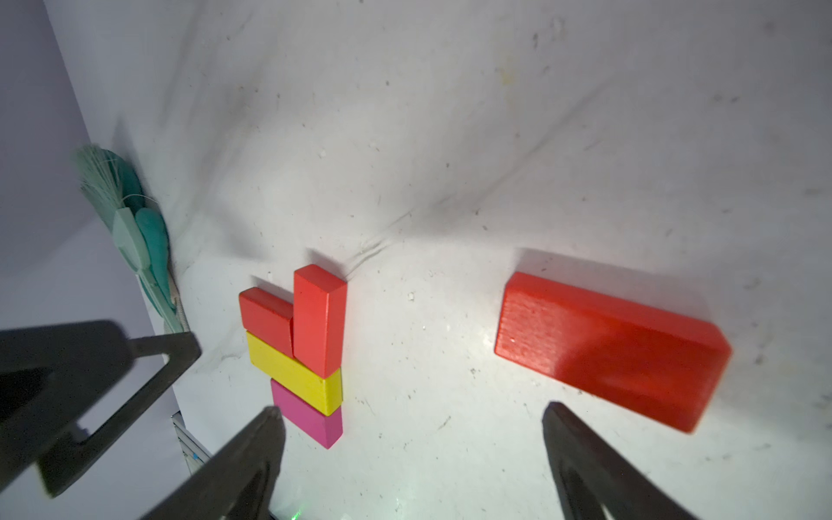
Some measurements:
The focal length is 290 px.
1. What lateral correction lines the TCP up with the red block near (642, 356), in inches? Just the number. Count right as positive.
+2.7
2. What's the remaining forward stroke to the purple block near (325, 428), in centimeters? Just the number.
6.5
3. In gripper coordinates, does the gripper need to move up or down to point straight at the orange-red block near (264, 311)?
down
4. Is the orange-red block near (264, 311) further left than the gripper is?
yes
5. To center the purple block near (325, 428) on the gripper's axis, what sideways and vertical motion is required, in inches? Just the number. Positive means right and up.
-2.3, -3.9
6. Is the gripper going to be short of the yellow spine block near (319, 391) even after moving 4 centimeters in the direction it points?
yes
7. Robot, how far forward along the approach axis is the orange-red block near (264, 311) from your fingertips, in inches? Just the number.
4.0
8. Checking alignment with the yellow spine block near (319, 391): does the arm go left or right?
left
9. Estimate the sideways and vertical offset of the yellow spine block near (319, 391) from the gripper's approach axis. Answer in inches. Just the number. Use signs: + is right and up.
-2.4, -2.8
